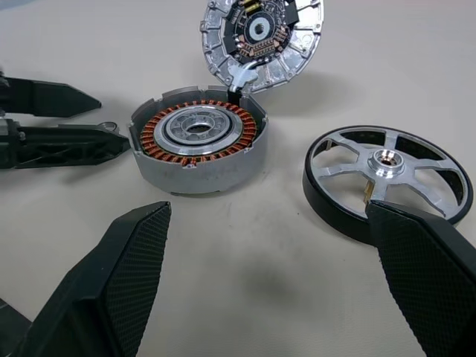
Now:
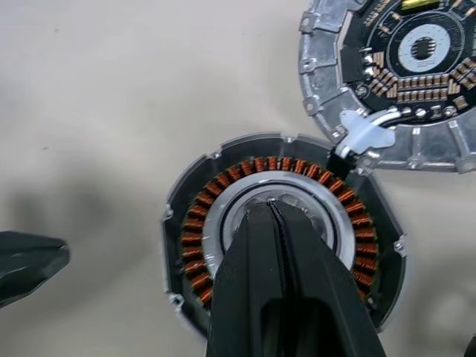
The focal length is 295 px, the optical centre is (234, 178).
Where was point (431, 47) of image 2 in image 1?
[262, 27]
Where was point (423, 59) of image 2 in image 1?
[260, 34]
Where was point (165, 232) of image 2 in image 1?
[129, 131]
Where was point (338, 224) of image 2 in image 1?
[233, 119]
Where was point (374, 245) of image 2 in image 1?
[254, 126]
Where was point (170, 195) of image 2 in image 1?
[132, 116]
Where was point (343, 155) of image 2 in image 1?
[234, 91]
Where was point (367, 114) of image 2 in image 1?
[241, 65]
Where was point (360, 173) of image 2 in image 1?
[244, 98]
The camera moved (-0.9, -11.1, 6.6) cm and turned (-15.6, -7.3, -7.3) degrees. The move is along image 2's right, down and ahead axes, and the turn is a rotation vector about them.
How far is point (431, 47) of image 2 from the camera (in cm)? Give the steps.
Match in image 1: (262, 27)
Lens distortion: small
Corrected for the turn = (262, 27) rotated by (15.6, 7.3, 7.3) degrees = (341, -92)
Parallax in y = -92 - 47 = -139 px
Pixels from centre = -92 - 178 = -270 px
Depth = (focal length · move down - pixels from centre · move ahead) / parallax = (295 · (-11.1) - (-270) · 6.6) / (-139) = (-3274.5 - (-1782)) / (-139) = -1492.5 / (-139) = 10.7 cm
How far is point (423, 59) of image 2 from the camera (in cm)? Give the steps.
Match in image 1: (260, 34)
Lens distortion: small
Corrected for the turn = (260, 34) rotated by (15.6, 7.3, 7.3) degrees = (336, -81)
Parallax in y = -81 - 59 = -140 px
Pixels from centre = -81 - 178 = -259 px
Depth = (focal length · move down - pixels from centre · move ahead) / parallax = (295 · (-11.1) - (-259) · 6.6) / (-140) = (-3274.5 - (-1709.4)) / (-140) = -1565.1 / (-140) = 11.2 cm
